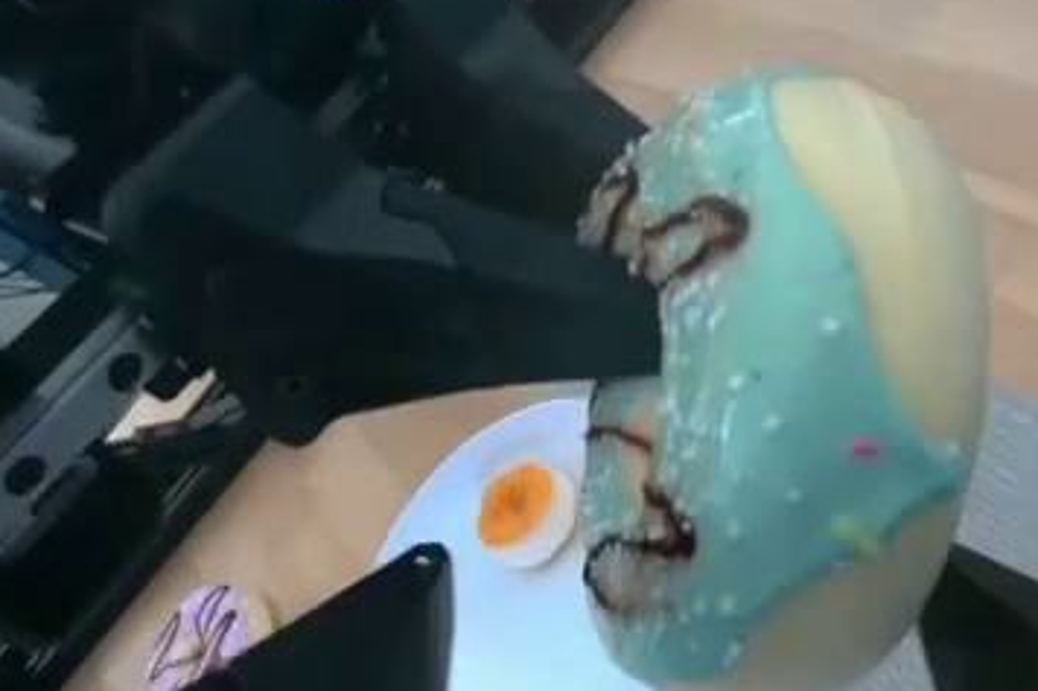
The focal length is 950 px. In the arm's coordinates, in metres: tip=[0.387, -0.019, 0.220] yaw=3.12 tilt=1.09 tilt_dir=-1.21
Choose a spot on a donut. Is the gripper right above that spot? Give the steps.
Donut: at (809, 348)
Spot straight below the gripper: (710, 601)
Offset right in the image ≈ 0.023 m
Offset up in the image ≈ 0.015 m
Image right, in the arm's axes = (cos(yaw), sin(yaw)) = (cos(3.12), sin(3.12)) = (-1.000, 0.022)
Image up, in the arm's axes = (-sin(yaw), cos(yaw)) = (-0.022, -1.000)
Move = offset right × image right + offset up × image up = 0.023 × (-1.000, 0.022) + 0.015 × (-0.022, -1.000) = (-0.023, -0.014) m
Target = tip + move = (0.387, -0.019) + (-0.023, -0.014) = (0.364, -0.033) m
Length of the move = √((-0.023)² + (-0.014)²) = 0.027 m
Lined up (within 0.02 m)? 0.027 ≥ 0.02, so no
